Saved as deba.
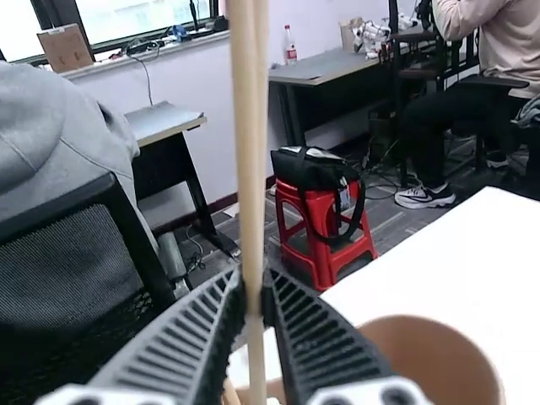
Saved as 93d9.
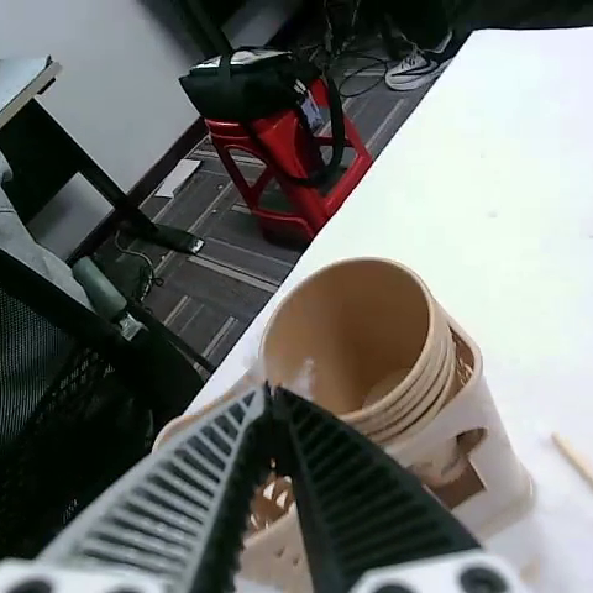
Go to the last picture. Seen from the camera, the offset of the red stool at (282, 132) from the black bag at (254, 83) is 62 mm to the right, 94 mm down and 83 mm forward.
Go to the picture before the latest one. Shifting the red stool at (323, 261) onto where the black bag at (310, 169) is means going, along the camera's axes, 60 mm to the left, 350 mm up and 82 mm back.
